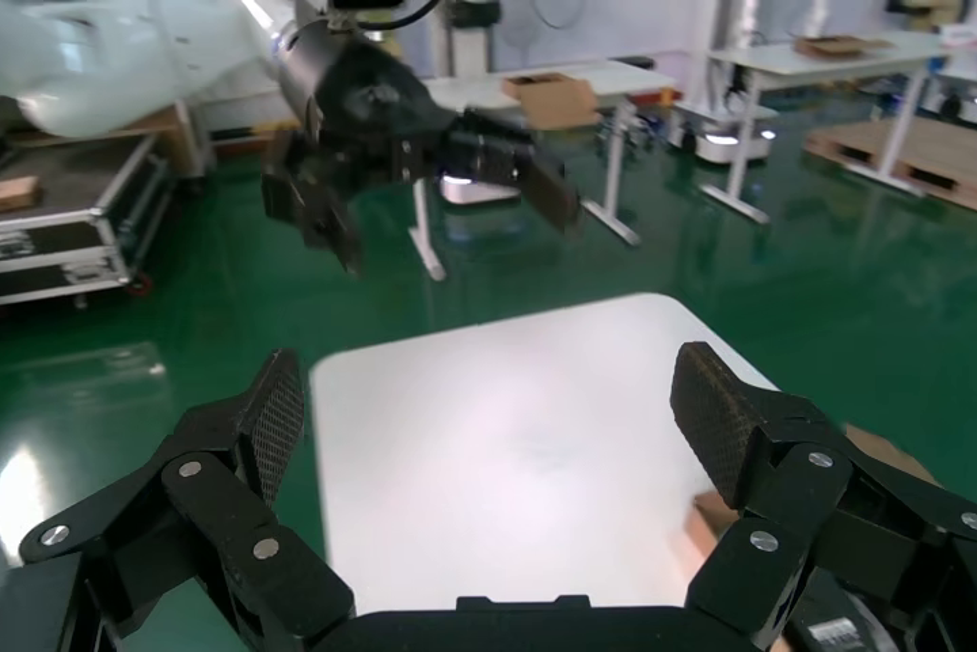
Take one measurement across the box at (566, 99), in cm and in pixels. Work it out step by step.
True size ≈ 29.5 cm
Endpoints: (522, 104), (596, 97)
Size in pixels = √((596 − 522)² + (104 − 97)²) = 74 px
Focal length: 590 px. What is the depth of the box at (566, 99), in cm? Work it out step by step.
Distance from the camera = focal length × true size ÷ size in pixels = 590 × 29.5 ÷ 74 = 235.2 cm
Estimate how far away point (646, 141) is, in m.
3.864
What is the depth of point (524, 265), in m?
2.553
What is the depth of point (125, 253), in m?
2.339
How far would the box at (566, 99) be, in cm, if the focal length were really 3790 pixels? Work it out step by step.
Distance from the camera = focal length × true size ÷ size in pixels = 3790 × 29.5 ÷ 74 = 1510.9 cm
